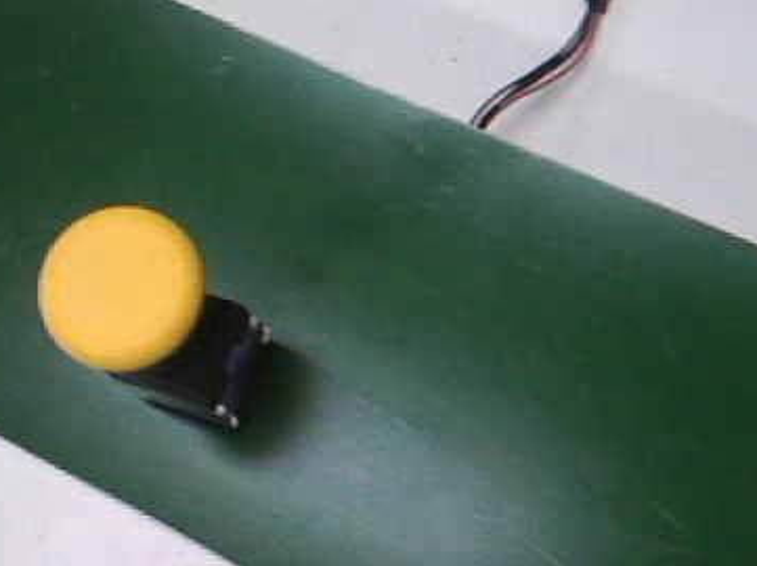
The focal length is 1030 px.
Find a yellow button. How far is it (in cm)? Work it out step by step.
Location: (122, 271)
Opposite edges: (62, 347), (181, 228)
Apparent span = sqrt((181 - 62)**2 + (347 - 228)**2) = 168 px
True span ~ 3.6 cm
Depth = focal length * true span / apparent span = 1030 * 3.6 / 168 = 22.1 cm
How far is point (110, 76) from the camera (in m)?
0.328
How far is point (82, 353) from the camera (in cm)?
21.9
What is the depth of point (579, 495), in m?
0.282
